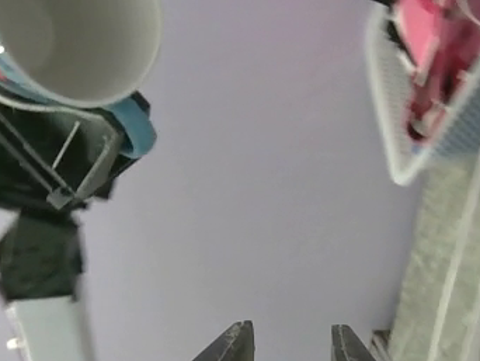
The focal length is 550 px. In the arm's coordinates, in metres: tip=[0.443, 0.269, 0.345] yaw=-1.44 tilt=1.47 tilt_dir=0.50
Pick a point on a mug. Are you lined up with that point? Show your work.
Mug: at (54, 7)
Going straight down, the gripper lands: right of the image
Gap right in the image ≈ -0.081 m
Gap up in the image ≈ 0.159 m
Image right, in the arm's axes = (cos(yaw), sin(yaw)) = (cos(-1.44), sin(-1.44)) = (0.130, -0.991)
Image up, in the arm's axes = (-sin(yaw), cos(yaw)) = (0.991, 0.130)
Move = gap right × image right + gap up × image up = -0.081 × (0.130, -0.991) + 0.159 × (0.991, 0.130) = (0.147, 0.101) m
Goal = tip + move = (0.443, 0.269) + (0.147, 0.101) = (0.590, 0.370) m
Distance to move = √(0.147² + 0.101²) = 0.178 m
Lined up (within 0.02 m)? 0.178 ≥ 0.02, so no
